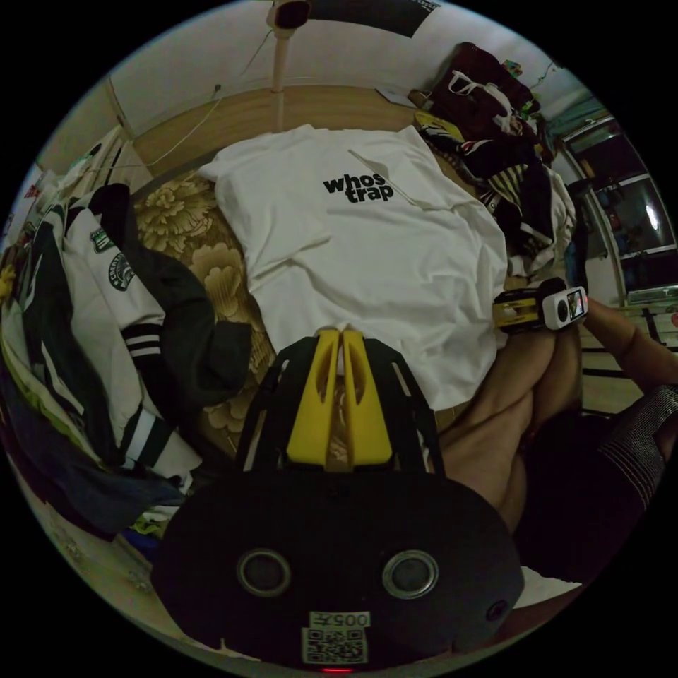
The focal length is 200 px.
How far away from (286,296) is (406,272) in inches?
8.98

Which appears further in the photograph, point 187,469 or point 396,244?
point 396,244

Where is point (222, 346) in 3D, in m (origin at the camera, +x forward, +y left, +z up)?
(0.263, 0.175, -0.002)

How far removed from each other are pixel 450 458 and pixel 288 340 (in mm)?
380

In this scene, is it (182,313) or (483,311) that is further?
(483,311)

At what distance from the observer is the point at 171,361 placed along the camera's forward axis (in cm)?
23.1

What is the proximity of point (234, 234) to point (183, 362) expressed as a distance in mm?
240

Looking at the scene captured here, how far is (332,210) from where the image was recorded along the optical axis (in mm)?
326

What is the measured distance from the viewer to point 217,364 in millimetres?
254

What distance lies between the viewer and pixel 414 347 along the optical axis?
1.189ft

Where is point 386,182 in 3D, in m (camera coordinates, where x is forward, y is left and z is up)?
(0.352, -0.102, 0.364)

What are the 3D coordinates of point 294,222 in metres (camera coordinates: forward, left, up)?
(0.301, 0.082, 0.213)

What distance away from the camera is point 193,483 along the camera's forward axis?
0.256 m

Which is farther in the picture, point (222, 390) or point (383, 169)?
point (383, 169)

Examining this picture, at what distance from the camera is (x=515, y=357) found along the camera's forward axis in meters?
0.388

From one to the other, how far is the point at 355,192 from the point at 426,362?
377 mm

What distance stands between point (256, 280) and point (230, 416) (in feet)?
0.755

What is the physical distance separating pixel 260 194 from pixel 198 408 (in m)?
0.389

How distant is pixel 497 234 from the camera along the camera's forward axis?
1.211 ft

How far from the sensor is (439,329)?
1.223 feet

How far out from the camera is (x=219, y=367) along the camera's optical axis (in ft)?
0.833
